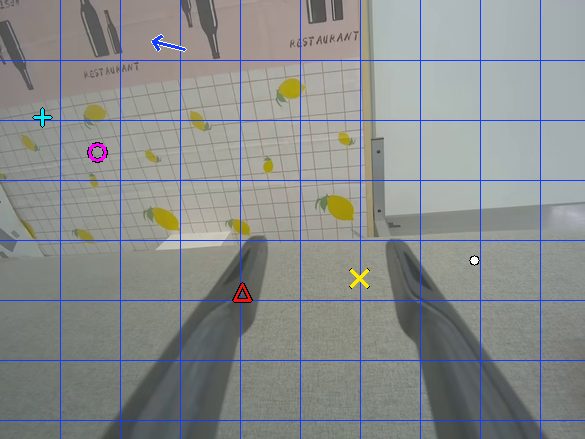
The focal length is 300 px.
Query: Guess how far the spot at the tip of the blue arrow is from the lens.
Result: 80.1 cm.
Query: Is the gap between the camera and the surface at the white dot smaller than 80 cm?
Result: Yes.
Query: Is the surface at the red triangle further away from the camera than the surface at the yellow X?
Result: No.
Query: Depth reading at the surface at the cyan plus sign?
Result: 94.4 cm.
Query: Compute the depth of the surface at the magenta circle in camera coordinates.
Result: 96.7 cm.
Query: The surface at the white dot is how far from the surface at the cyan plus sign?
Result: 119.8 cm.
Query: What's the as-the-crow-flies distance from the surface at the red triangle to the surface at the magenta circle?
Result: 108.5 cm.
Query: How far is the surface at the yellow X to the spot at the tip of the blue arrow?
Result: 83.2 cm.
